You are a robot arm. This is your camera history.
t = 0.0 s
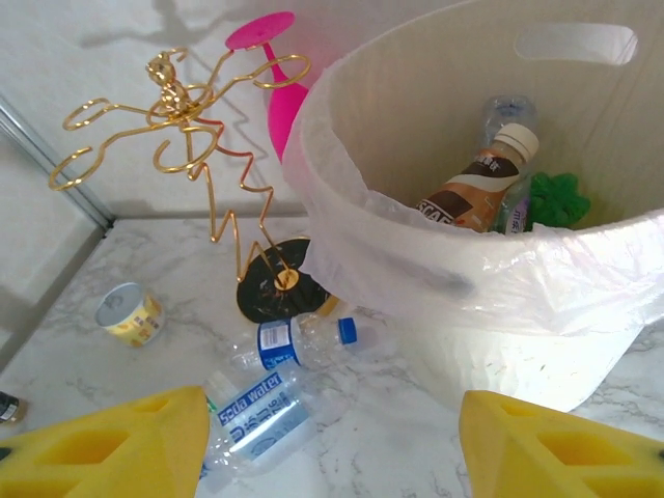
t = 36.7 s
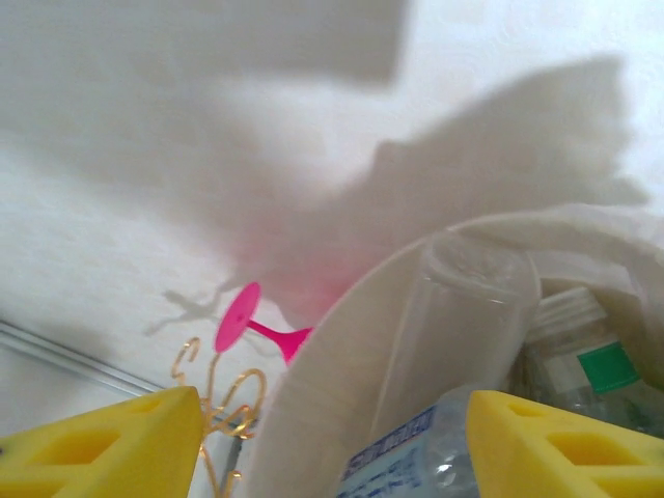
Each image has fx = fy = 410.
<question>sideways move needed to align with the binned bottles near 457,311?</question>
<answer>right 5.8 centimeters</answer>
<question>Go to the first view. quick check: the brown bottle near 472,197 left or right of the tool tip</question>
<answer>right</answer>
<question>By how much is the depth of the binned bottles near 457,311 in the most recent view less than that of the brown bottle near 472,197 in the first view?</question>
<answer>10.9 centimeters</answer>
